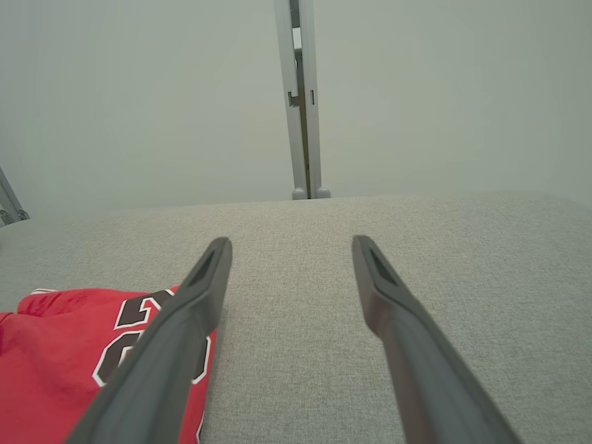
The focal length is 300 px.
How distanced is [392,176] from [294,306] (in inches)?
25.70

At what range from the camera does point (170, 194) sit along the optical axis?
36.93 inches

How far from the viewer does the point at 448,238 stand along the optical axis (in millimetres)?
367

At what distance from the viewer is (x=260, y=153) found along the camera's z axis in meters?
0.857

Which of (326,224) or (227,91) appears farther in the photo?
(227,91)

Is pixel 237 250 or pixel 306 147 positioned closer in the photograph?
pixel 237 250

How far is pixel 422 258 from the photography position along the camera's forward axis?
0.336 meters

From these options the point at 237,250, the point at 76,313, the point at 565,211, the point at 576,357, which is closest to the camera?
the point at 576,357

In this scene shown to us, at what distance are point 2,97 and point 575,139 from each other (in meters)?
1.551

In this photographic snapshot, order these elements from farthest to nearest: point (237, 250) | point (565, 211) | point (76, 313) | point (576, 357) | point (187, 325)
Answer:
point (565, 211) > point (237, 250) > point (76, 313) > point (576, 357) > point (187, 325)

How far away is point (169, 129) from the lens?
84.4 centimetres

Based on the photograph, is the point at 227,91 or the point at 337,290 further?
the point at 227,91

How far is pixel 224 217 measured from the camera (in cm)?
46.7

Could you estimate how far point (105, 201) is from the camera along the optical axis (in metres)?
0.966

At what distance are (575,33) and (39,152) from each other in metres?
1.436

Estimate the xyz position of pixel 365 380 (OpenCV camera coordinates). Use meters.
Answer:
(0.051, 0.116, 0.224)

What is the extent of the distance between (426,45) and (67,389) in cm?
84.6

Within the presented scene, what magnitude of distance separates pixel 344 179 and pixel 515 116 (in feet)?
1.408

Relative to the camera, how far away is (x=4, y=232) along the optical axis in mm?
516

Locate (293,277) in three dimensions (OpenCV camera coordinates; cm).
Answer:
(-0.3, 5.8, 32.2)

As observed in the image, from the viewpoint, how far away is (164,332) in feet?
0.223

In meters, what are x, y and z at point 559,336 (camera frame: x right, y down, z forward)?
(0.206, 0.089, 0.241)

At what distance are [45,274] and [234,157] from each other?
57.8 centimetres
